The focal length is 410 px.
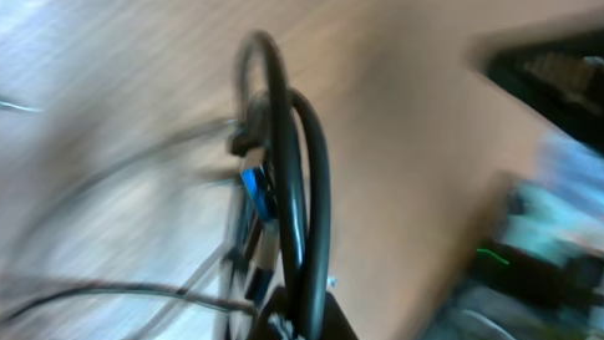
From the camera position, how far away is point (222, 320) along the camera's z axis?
317 millimetres

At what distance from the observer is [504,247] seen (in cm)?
52.2

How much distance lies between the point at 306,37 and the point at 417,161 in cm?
21.0

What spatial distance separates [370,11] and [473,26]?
0.652 feet

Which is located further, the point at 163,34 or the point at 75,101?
the point at 163,34

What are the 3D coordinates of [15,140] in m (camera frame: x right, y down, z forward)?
(-0.151, -0.016, 0.213)

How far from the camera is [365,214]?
41.6 cm

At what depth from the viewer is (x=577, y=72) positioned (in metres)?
0.216

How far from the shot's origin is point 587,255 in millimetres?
437

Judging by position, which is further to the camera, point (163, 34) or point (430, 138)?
point (430, 138)

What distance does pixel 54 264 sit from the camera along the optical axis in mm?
235

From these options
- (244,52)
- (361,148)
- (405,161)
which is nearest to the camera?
(244,52)

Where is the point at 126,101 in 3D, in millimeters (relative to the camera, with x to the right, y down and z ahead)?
(-107, -42, 247)

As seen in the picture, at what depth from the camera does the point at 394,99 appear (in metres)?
0.418

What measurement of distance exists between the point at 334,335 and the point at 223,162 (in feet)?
0.788

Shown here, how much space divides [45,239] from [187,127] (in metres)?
0.106

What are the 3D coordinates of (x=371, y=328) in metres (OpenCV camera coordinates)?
(0.078, 0.177, 0.453)

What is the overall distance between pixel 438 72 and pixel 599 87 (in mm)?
264

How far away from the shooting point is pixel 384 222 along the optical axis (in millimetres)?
439

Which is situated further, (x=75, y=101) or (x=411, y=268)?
(x=411, y=268)

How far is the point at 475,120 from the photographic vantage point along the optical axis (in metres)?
0.537

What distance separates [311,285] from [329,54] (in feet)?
0.969

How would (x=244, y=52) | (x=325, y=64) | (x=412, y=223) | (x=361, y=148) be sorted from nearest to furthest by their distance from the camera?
1. (x=244, y=52)
2. (x=325, y=64)
3. (x=361, y=148)
4. (x=412, y=223)
